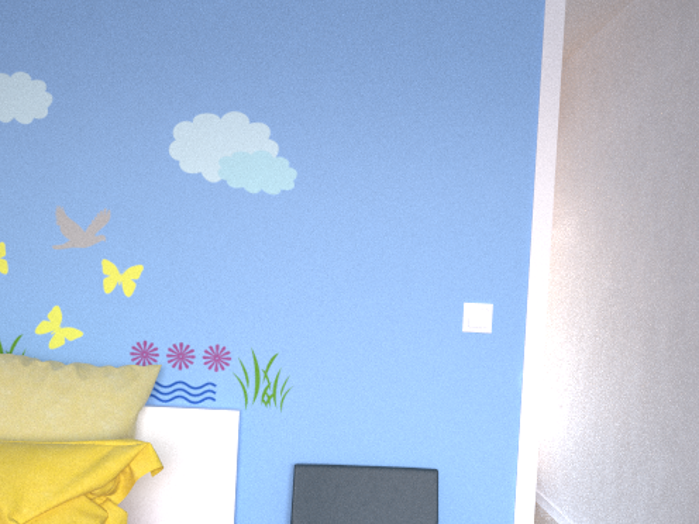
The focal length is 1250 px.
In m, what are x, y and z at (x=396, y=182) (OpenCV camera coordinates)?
(0.13, -0.21, 3.40)

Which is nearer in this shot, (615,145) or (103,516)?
(103,516)

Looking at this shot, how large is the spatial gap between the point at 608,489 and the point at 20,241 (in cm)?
425

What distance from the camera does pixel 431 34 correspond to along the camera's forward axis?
3.42m

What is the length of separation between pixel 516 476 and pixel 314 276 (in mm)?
780

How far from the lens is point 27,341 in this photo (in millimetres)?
3369

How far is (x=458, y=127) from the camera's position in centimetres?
341

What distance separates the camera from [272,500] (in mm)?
3374

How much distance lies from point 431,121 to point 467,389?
0.73 meters

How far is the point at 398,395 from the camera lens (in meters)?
3.39

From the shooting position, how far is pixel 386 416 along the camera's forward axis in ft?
11.1

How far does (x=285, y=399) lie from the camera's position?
3.38 meters

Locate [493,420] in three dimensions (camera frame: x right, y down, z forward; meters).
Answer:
(0.40, 0.44, 3.40)

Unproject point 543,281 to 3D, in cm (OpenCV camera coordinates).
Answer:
(53, 5, 340)

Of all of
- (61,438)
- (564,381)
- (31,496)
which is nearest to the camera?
(31,496)

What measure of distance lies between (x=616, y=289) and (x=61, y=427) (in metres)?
4.41

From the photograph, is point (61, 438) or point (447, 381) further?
point (447, 381)

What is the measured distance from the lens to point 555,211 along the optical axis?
8795mm

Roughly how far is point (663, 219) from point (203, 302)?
3.26 metres

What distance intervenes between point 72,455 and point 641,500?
3.92m

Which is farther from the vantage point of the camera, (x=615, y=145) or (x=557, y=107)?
(x=615, y=145)

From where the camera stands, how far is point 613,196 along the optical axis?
7.07 m

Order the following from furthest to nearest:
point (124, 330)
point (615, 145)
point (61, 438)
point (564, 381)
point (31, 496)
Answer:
point (564, 381) → point (615, 145) → point (124, 330) → point (61, 438) → point (31, 496)
